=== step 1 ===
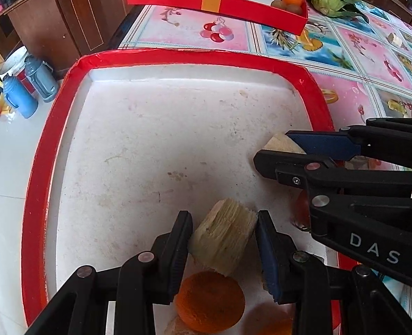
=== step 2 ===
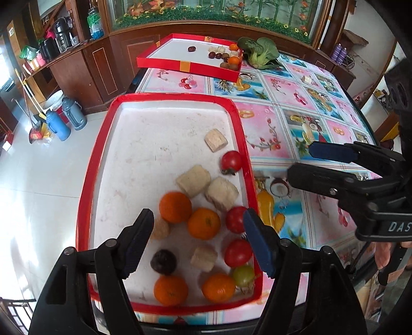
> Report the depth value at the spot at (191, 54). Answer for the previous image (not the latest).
0.153 metres
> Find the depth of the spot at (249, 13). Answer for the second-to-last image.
0.217 metres
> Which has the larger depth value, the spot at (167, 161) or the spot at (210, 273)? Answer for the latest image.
the spot at (167, 161)
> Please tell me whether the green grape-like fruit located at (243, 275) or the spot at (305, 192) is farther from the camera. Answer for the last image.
the spot at (305, 192)
